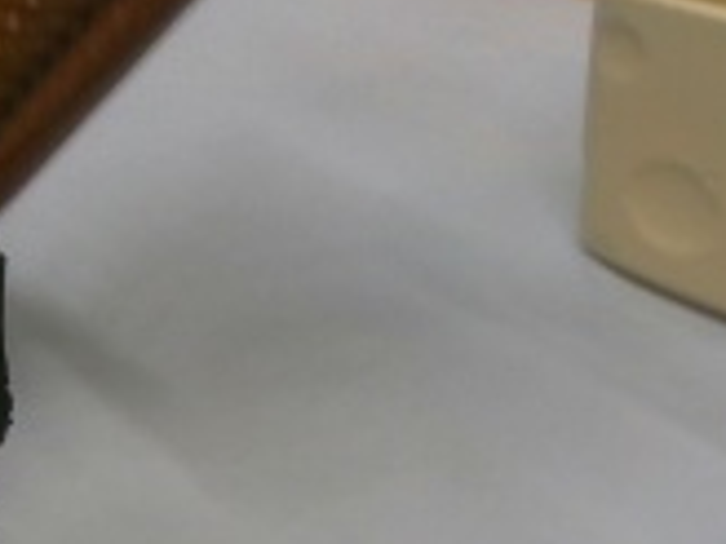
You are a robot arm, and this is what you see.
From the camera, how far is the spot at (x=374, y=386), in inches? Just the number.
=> 12.5
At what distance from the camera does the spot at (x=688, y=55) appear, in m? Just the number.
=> 0.277
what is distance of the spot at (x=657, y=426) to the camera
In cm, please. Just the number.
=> 29.9
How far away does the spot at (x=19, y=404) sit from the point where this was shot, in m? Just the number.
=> 0.321
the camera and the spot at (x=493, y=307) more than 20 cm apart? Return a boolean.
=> True
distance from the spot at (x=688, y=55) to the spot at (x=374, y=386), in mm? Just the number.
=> 140
